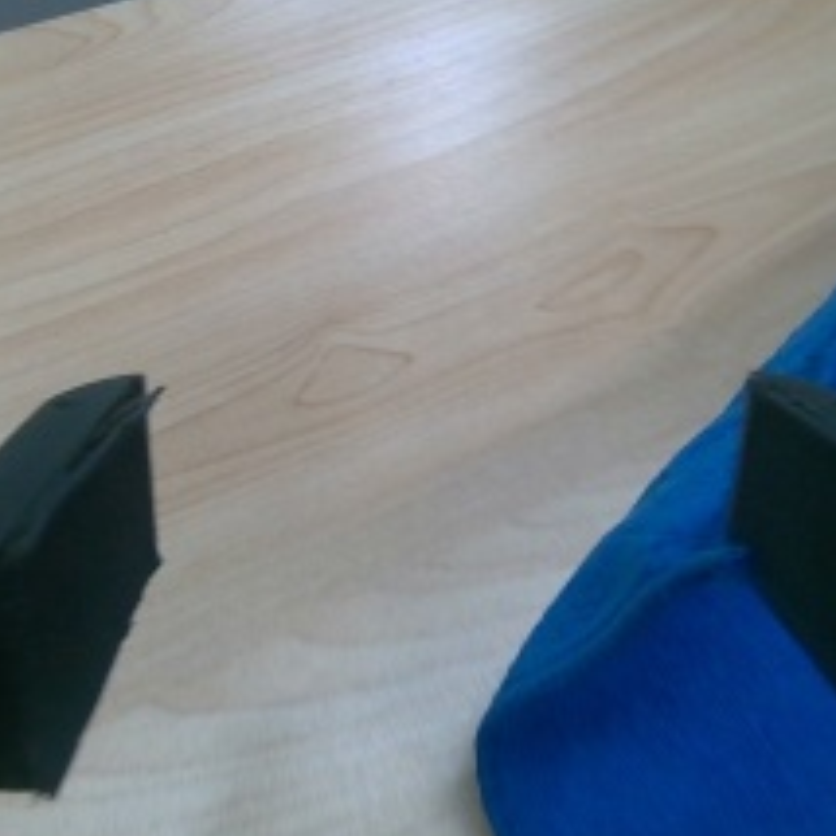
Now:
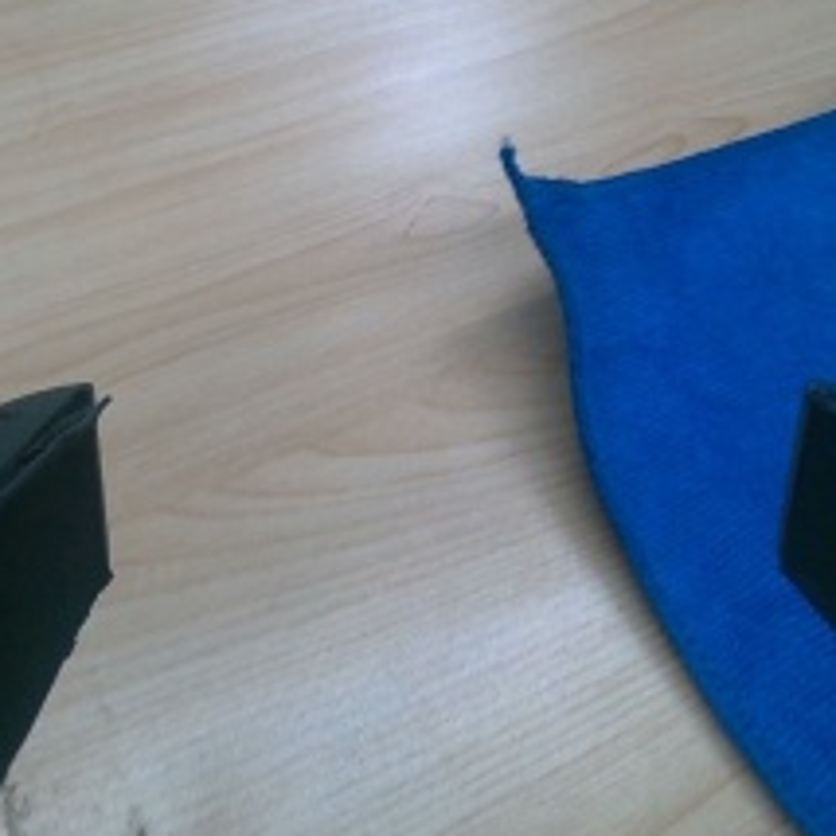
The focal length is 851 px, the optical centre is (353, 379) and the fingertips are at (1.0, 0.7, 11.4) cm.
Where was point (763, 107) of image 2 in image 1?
[736, 211]
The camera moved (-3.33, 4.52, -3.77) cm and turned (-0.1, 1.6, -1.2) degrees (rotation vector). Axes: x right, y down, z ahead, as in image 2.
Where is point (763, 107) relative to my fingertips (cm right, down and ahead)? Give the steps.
In image 1: (736, 211)
Lens distortion: small
Corrected for the turn = (736, 211) rotated by (0.1, -1.6, 1.2) degrees = (711, 219)
Disparity in y = 219 - 107 = 112 px
Pixels from centre = 219 - 379 = -160 px
Depth = (focal length * move down - pixels from centre * move ahead) / disparity = (851 * 4.52 - (-160) * (-3.77)) / 112 = (3846.52 - 603.2) / 112 = 3243.32 / 112 = 29.0 cm
Right of the camera = (x - centre x) * depth / focal length = (763 - 353) * 29.0 / 851 = 14.0 cm
Down from the camera = (y - centre y) * depth / focal length = (107 - 379) * 29.0 / 851 = -9.3 cm
From the fingertips = (right, down, depth) - fingertips = (14.0, -9.3, 29.0) - (1.0, 0.7, 11.4) = (13.0, -10.0, 17.6) cm
If I closed now, would that point be between the fingertips? no
